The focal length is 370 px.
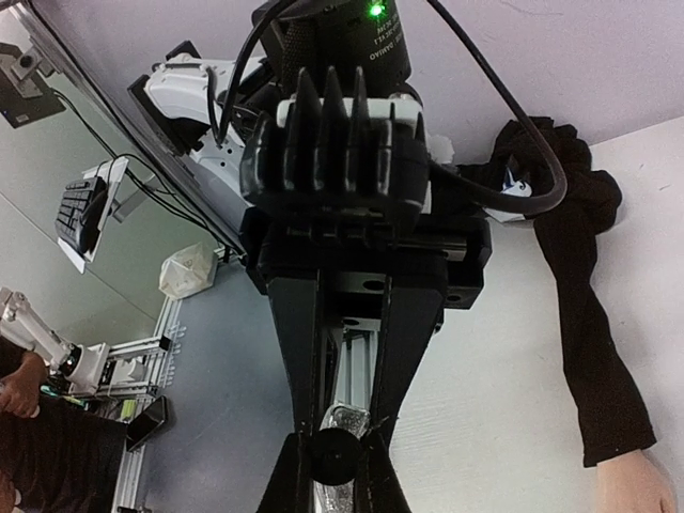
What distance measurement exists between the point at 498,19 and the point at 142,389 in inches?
38.63

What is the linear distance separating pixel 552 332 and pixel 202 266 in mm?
724

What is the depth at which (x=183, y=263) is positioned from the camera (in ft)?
2.669

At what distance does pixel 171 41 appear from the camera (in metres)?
0.477

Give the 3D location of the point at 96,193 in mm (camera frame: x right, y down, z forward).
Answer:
(-400, -107, 527)

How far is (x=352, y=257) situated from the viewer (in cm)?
13.2

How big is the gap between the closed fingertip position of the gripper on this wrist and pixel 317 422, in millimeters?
30

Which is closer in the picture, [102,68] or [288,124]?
[288,124]

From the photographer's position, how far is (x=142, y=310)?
1775mm

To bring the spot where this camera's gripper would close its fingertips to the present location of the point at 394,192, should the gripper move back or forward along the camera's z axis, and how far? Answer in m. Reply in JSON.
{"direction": "back", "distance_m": 0.033}

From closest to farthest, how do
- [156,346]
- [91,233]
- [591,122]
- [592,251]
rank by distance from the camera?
[592,251] → [91,233] → [591,122] → [156,346]

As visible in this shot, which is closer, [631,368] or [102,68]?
[631,368]

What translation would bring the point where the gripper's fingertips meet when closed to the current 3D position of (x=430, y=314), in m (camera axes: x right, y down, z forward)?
(0.031, -0.032, 0.028)

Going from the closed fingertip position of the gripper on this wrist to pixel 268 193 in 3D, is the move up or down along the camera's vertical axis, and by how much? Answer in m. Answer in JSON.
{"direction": "up", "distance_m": 0.063}

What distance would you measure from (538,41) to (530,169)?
0.214 m

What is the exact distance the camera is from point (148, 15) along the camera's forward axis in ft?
1.442

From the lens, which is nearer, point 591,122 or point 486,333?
point 486,333

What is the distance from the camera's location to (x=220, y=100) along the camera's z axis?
10.21 inches

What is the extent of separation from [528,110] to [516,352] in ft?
1.327

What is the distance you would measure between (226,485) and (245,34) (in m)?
0.698

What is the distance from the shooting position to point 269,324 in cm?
66.3

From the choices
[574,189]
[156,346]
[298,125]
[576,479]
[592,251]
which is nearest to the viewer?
[298,125]

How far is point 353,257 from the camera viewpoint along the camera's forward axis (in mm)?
132

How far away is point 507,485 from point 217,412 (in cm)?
48.0

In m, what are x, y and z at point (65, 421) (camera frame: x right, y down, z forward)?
(-0.715, 0.438, 0.733)

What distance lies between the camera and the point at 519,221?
53.4 cm

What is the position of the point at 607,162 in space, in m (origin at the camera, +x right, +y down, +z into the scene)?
(0.480, -0.165, 0.509)
